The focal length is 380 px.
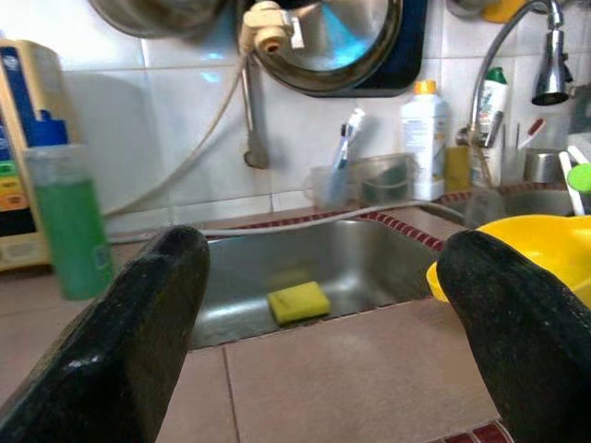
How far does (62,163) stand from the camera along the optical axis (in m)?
0.385

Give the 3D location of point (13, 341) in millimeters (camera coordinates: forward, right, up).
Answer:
(347, -267, -115)

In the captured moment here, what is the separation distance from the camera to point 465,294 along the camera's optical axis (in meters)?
0.089

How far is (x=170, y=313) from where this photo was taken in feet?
0.246

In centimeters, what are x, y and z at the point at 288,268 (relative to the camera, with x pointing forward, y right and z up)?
(67.4, -1.6, -8.8)

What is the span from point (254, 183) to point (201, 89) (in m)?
0.191

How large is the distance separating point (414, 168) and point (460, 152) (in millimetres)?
156

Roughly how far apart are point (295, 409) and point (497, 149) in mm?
730

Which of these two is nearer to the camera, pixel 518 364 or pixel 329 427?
pixel 518 364

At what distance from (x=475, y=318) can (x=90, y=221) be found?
0.424 meters

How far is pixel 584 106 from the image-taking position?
82.3 cm

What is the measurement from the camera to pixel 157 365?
7.0cm

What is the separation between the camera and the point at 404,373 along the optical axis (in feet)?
0.895

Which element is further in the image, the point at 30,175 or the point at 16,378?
the point at 30,175

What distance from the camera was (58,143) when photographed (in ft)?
1.286

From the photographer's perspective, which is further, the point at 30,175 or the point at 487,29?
the point at 487,29

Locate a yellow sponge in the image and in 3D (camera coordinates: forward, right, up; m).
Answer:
[299, 300], at (0.649, 0.004, -0.141)

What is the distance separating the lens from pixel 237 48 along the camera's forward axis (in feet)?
2.077
